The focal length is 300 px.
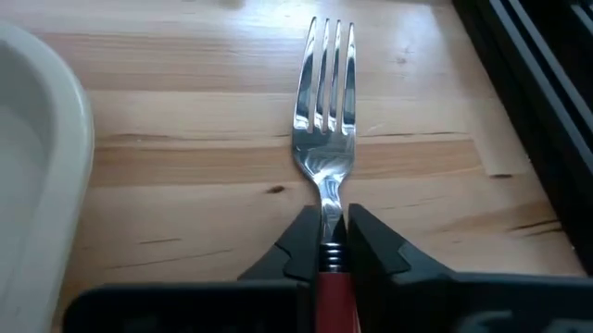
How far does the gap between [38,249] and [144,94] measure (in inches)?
2.27

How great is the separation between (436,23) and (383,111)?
78mm

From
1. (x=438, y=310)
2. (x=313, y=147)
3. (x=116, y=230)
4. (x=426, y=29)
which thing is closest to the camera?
(x=438, y=310)

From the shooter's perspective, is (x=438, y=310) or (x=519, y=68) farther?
(x=519, y=68)

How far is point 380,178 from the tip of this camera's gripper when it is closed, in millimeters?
23

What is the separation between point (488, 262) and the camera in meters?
0.106

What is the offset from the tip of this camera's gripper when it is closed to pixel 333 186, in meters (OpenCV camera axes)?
(-0.001, -0.012, -0.010)

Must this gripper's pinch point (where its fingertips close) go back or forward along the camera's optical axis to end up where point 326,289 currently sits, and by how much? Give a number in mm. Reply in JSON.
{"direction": "back", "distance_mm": 28}

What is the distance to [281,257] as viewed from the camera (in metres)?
0.067

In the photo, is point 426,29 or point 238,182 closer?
point 238,182

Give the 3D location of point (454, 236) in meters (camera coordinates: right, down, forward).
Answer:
(0.054, 0.025, 0.107)

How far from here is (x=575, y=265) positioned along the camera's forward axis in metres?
0.113

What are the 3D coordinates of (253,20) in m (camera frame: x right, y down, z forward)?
(-0.022, -0.066, 0.135)

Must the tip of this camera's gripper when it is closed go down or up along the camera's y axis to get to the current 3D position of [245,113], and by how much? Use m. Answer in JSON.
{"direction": "up", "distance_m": 0.039}

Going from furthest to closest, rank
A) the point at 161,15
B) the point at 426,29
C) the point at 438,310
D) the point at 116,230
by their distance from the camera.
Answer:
1. the point at 426,29
2. the point at 161,15
3. the point at 116,230
4. the point at 438,310

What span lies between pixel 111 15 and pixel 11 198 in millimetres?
79

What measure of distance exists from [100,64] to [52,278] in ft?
0.247

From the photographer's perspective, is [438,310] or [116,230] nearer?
[438,310]

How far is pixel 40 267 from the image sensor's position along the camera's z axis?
80mm

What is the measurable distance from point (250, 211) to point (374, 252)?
0.041 meters

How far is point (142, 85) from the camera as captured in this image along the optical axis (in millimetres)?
110

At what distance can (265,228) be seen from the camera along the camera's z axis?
92mm

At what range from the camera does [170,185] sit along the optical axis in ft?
0.305

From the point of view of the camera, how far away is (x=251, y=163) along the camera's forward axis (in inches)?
3.96

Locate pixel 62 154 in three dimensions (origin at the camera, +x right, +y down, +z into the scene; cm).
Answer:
(-7.2, -0.4, 8.9)

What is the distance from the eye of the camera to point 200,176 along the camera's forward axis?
96mm

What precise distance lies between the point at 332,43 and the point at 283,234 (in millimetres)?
92
